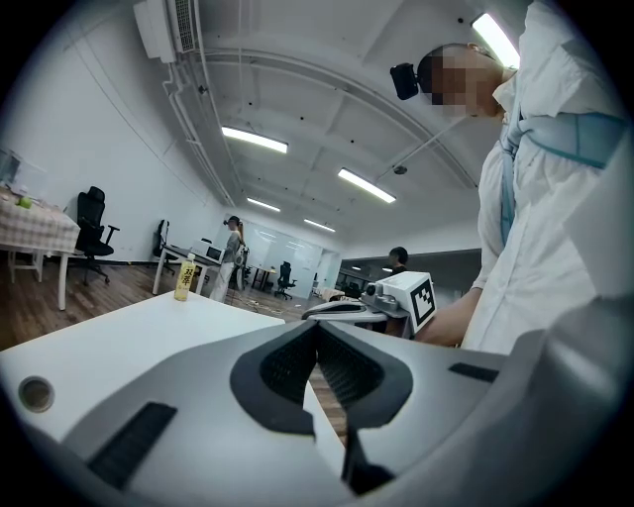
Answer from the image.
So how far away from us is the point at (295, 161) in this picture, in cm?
329.7 centimetres
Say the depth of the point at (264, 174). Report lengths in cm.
415.8 centimetres
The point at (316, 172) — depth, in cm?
351.4 centimetres
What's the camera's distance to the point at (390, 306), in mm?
173 millimetres
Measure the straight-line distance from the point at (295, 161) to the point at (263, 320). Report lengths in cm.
368.7 centimetres
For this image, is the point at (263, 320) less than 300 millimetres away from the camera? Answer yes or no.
No
